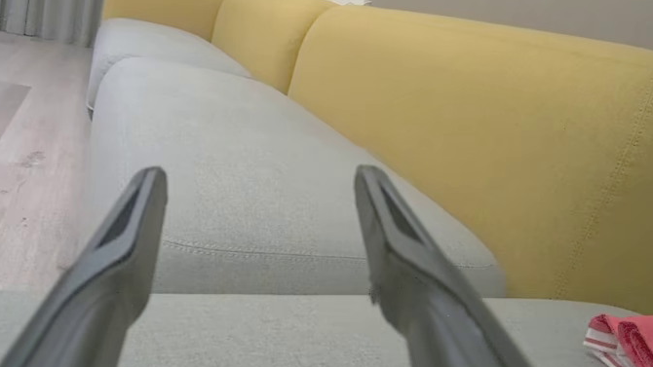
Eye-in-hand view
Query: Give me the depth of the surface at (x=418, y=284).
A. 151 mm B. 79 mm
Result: B
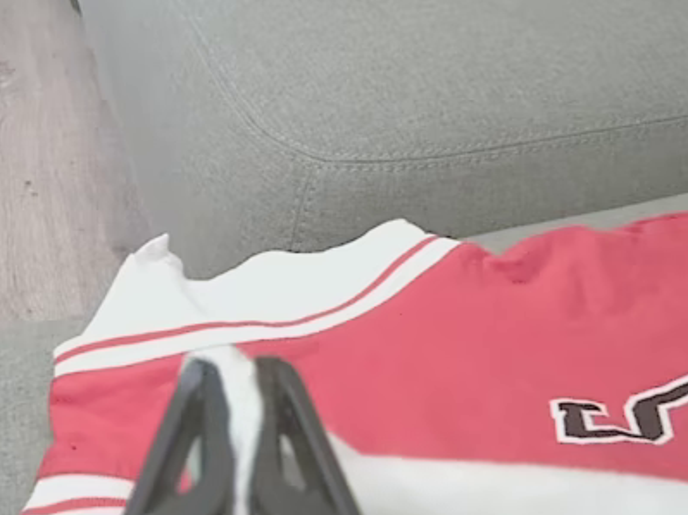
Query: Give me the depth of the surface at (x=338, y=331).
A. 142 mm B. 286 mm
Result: B
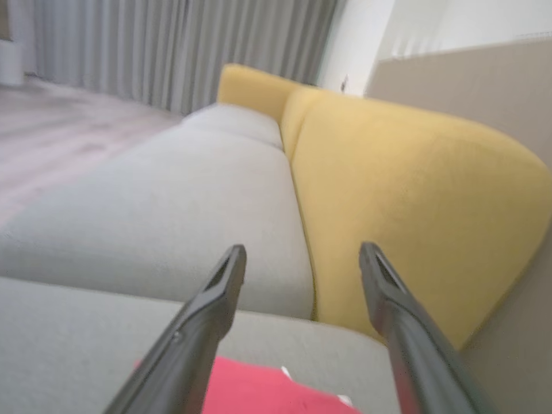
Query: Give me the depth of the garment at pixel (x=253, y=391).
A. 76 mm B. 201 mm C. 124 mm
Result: B
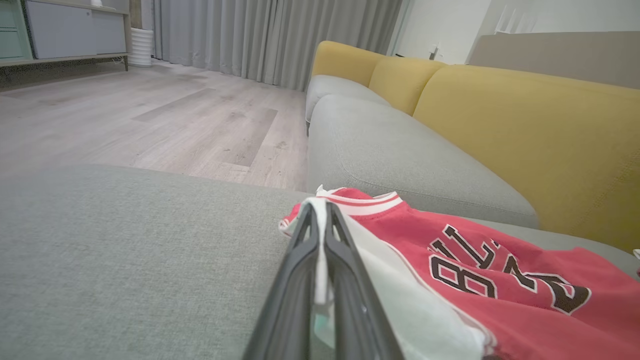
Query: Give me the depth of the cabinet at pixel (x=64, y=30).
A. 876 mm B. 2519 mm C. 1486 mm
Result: C
